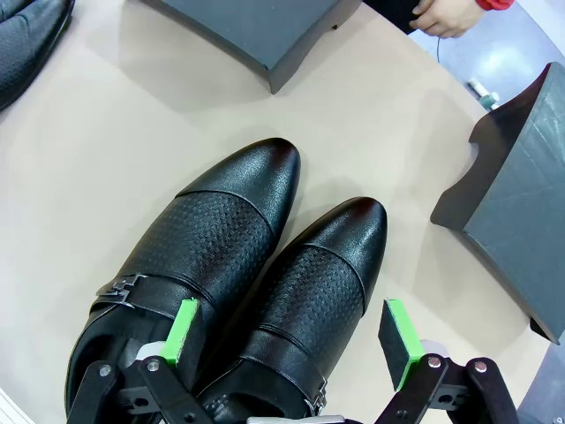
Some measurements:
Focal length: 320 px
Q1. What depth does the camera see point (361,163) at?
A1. 288 millimeters

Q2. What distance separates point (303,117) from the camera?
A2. 285 millimeters

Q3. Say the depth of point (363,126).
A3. 294 millimeters

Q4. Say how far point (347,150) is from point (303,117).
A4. 51 millimeters

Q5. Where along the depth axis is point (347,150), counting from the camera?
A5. 288 millimeters

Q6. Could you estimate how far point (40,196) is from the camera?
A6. 233 millimeters

